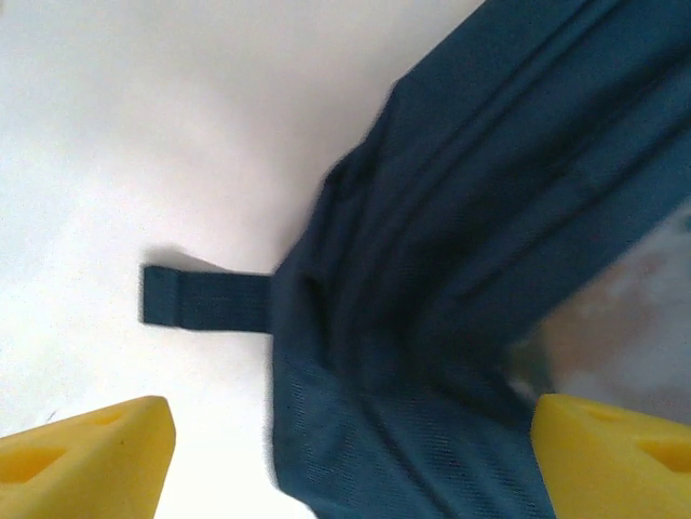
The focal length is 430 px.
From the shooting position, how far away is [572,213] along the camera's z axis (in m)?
0.161

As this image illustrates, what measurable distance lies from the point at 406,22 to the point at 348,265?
0.107m

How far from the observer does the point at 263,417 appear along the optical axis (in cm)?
18.4

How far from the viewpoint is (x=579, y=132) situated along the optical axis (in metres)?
0.160

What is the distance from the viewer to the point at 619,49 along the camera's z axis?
15.2cm

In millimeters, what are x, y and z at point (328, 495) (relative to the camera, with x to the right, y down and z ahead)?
(-7, 91, 162)

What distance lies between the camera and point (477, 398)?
0.540 feet

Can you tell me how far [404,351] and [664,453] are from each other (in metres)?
0.105

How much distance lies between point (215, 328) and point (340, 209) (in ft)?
0.237

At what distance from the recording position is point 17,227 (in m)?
0.164

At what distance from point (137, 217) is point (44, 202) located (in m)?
0.035

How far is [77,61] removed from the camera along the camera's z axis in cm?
16.3

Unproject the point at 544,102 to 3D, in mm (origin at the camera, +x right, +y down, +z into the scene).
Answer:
(74, -58, 157)

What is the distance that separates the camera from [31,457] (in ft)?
0.236

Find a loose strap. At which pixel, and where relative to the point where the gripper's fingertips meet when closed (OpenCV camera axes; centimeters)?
[205, 297], offset (-6.0, -1.9, 8.2)
